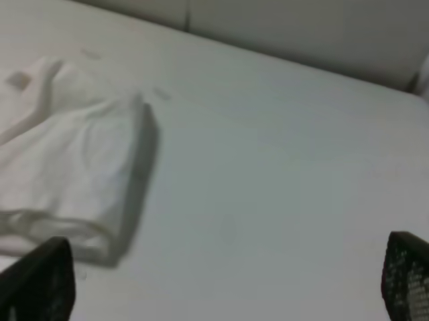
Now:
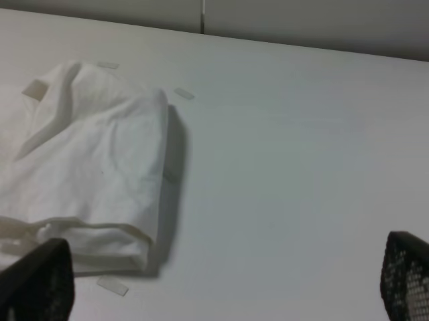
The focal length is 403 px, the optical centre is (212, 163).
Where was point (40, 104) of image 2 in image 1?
[21, 96]
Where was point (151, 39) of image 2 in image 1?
[136, 32]
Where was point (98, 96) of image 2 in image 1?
[77, 94]
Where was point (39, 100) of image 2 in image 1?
[21, 91]
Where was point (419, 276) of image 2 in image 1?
on the gripper
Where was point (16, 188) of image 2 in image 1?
out of view
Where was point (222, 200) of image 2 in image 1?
[182, 201]
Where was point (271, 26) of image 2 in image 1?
[251, 33]
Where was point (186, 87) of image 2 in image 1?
[163, 87]
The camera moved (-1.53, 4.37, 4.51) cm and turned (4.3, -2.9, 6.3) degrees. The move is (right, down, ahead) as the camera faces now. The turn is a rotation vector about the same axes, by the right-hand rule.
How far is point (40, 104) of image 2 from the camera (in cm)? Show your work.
Match in image 1: (21, 96)
Lens distortion: small
With the camera's turn undone = (21, 96) rotated by (-4.3, 2.9, -6.3) degrees = (42, 147)
Shift in y = 147 - 104 = 43 px
Pixels from centre = 147 - 163 = -16 px
Depth = (focal length * move down - pixels from centre * move ahead) / shift = (403 * 4.37 - (-16) * 4.51) / 43 = (1761.11 - (-72.16)) / 43 = 1833.27 / 43 = 42.6 cm
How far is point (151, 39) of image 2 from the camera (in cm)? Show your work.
Match in image 1: (136, 32)
Lens distortion: small
With the camera's turn undone = (136, 32) rotated by (-4.3, 2.9, -6.3) degrees = (146, 73)
Shift in y = 73 - 39 = 34 px
Pixels from centre = 73 - 163 = -90 px
Depth = (focal length * move down - pixels from centre * move ahead) / shift = (403 * 4.37 - (-90) * 4.51) / 34 = (1761.11 - (-405.9)) / 34 = 2167.01 / 34 = 63.7 cm
